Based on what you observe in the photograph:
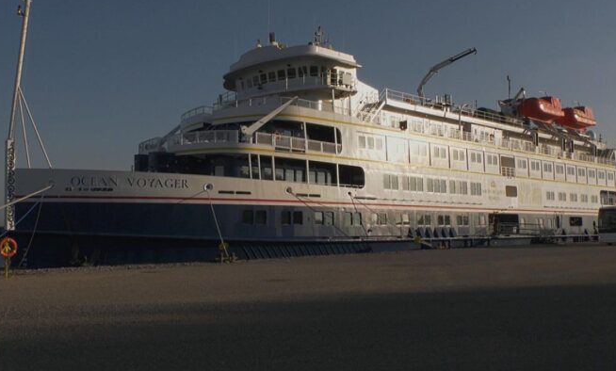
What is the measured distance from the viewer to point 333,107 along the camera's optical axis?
88.9ft

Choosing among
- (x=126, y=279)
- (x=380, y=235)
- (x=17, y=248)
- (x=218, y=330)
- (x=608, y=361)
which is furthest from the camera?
(x=380, y=235)

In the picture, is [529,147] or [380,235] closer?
[380,235]

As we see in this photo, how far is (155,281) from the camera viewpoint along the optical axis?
14211 millimetres

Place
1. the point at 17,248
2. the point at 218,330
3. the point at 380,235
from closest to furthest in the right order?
the point at 218,330 < the point at 17,248 < the point at 380,235

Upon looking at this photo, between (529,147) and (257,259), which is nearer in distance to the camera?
(257,259)

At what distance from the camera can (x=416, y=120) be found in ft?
104

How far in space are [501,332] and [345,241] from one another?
59.2 feet

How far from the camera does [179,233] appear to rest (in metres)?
20.4

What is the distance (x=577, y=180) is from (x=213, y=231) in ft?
110

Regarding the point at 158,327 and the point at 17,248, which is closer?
the point at 158,327

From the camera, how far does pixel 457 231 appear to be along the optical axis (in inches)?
1233

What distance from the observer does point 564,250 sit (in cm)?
2813

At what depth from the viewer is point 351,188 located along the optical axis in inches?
1022

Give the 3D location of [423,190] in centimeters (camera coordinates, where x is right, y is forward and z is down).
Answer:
(626, 2988, 28)

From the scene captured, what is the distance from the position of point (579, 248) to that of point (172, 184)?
23048 mm

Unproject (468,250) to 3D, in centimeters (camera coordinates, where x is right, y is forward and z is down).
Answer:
(821, 2806, 330)

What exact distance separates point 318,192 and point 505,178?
16.9 m

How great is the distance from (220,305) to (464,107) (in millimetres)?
29244

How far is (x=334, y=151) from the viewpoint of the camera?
25.9 metres

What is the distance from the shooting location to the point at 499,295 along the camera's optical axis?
34.8ft

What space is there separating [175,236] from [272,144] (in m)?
5.76

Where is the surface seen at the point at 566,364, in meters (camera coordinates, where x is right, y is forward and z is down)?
(2.62, 5.52, 1.82)
